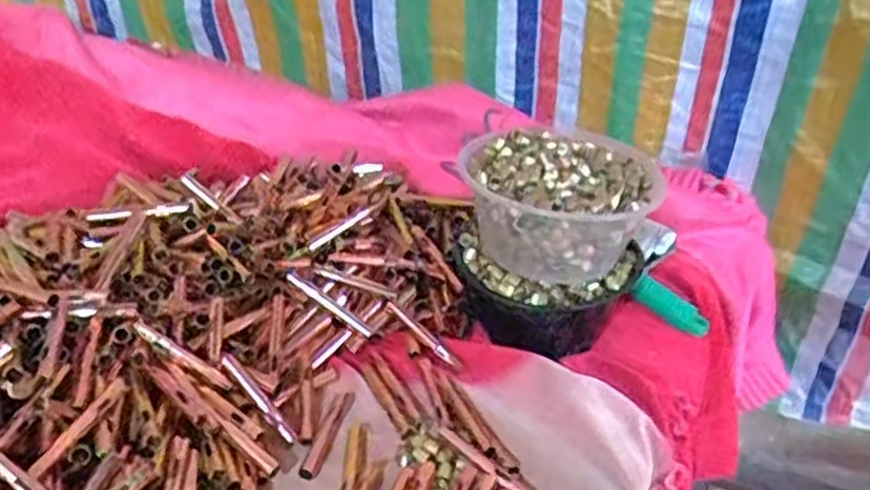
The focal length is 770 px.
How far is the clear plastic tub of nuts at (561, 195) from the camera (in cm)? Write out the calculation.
Edge pixels: (461, 178), (665, 179)
Physical size ≈ 17.3 cm
Size in pixels = √((665 - 461)² + (179 - 178)²) = 204 px
Distance from the camera = focal length × physical size / size in pixels = 770 × 17.3 / 204 = 65.3 cm
